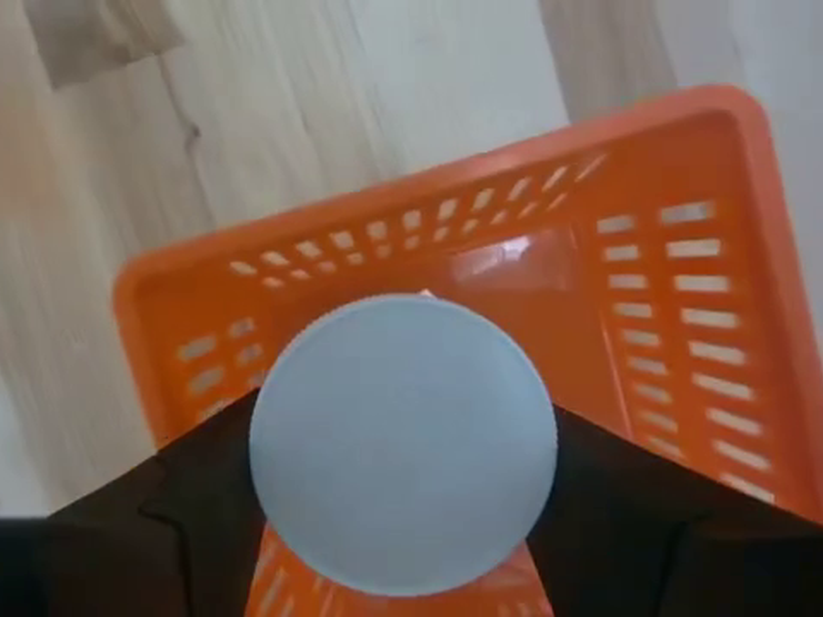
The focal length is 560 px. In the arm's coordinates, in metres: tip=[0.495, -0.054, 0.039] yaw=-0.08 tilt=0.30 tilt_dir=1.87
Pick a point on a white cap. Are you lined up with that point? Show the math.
White cap: pixel (403, 441)
Going straight down, the gripper lands at: (388, 405)
Offset right in the picture ≈ 0.003 m
Offset up in the picture ≈ 0.002 m
Picture right, in the arm's axes = (cos(yaw), sin(yaw)) = (cos(-0.08), sin(-0.08)) = (0.997, -0.080)
Picture up, in the arm's axes = (-sin(yaw), cos(yaw)) = (0.080, 0.997)
Move = offset right × picture right + offset up × picture up = 0.003 × (0.997, -0.080) + 0.002 × (0.080, 0.997) = (0.003, 0.002) m
Goal = tip + move = (0.495, -0.054) + (0.003, 0.002) = (0.498, -0.052) m
Length of the move = √(0.003² + 0.002²) = 0.004 m
Lined up (within 0.02 m)? 0.004 < 0.02, so yes
